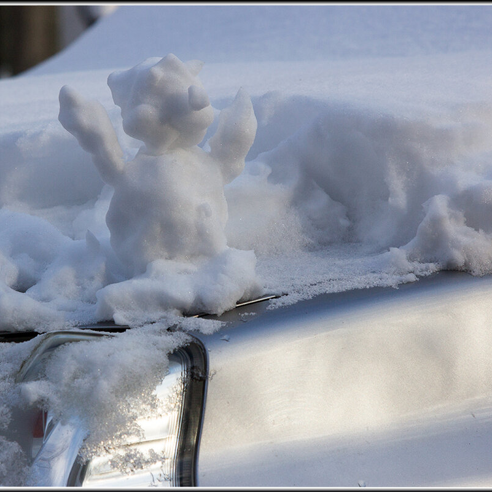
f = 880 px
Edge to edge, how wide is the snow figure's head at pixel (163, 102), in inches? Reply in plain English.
That'd be about 4.2 inches.
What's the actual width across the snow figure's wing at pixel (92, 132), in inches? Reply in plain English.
Roughly 1.6 inches.
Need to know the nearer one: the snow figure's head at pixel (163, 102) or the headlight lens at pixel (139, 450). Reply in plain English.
Going with the headlight lens.
